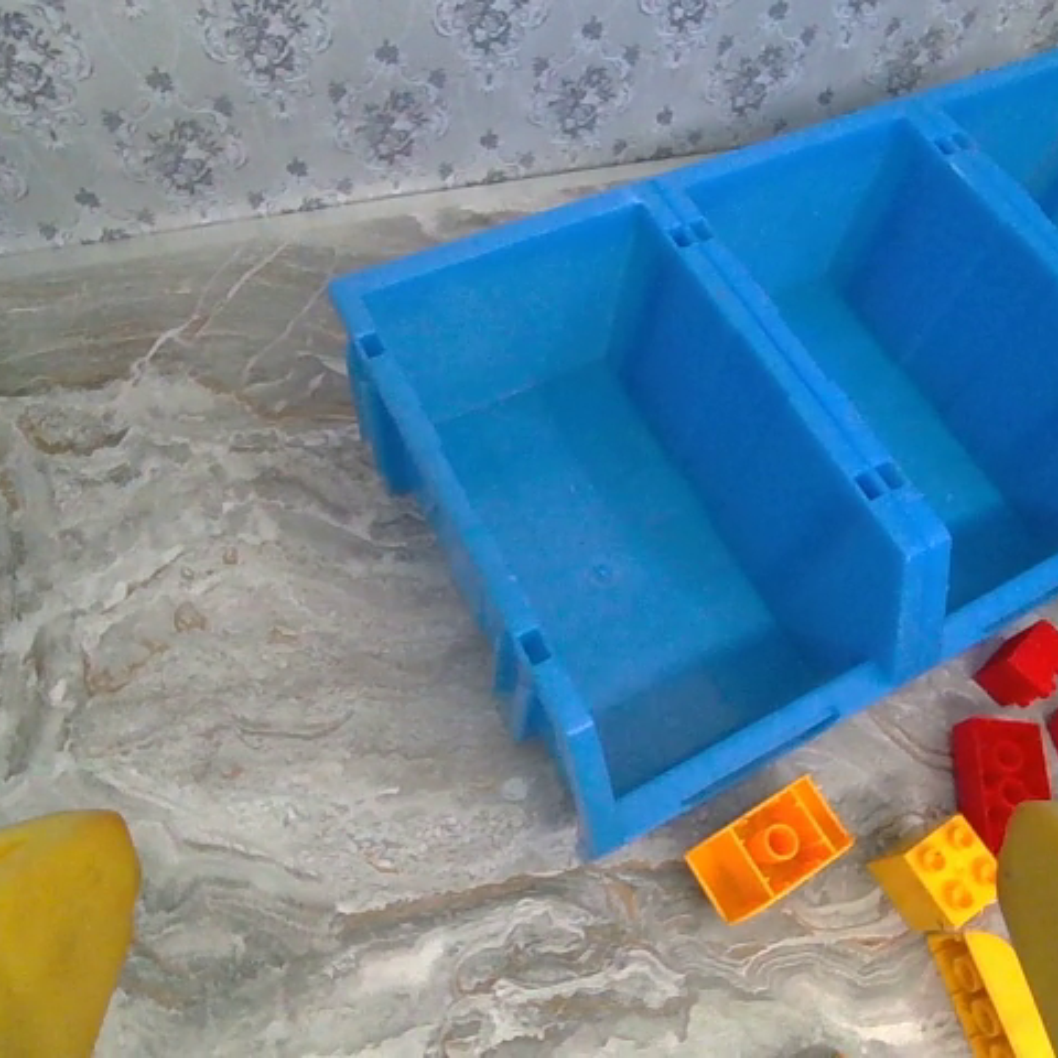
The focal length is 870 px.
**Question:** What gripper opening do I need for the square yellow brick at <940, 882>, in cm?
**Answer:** 4.4 cm

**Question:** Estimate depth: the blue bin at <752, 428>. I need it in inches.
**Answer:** 14.5 in

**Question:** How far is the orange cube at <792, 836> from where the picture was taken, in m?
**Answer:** 0.335 m

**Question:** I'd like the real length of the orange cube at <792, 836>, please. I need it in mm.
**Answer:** 62 mm

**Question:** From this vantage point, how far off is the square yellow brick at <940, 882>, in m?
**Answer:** 0.335 m

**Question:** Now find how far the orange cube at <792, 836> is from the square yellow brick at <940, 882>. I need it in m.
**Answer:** 0.061 m

